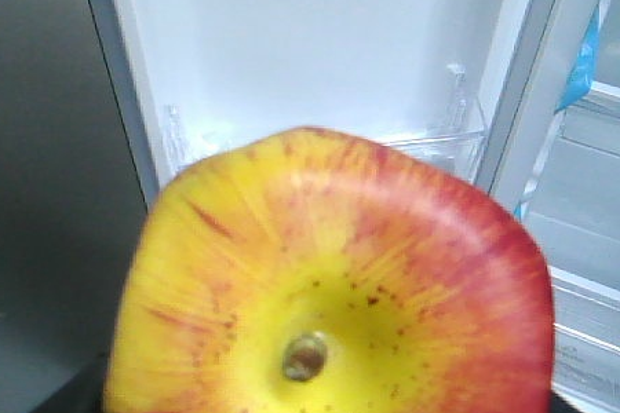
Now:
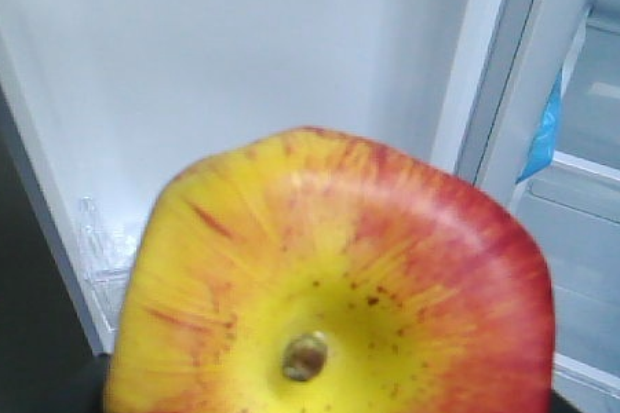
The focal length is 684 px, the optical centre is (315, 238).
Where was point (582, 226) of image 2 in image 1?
[613, 169]
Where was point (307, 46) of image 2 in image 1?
out of view
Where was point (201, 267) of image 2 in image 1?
moved
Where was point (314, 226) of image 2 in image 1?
moved
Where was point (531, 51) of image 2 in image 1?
out of view
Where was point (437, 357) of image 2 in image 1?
moved
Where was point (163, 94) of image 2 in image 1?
[245, 5]
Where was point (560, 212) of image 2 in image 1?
[591, 156]
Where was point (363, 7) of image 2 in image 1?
out of view
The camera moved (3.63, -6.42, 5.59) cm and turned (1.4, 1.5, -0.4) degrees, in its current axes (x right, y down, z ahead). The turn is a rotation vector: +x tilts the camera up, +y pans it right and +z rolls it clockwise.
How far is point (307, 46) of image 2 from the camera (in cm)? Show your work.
Same point in image 1: out of view, so can't triangulate
Estimated depth ≈ 44.7 cm
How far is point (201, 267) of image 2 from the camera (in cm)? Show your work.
Same point in image 1: it moved, so can't triangulate
Estimated depth ≈ 9.2 cm
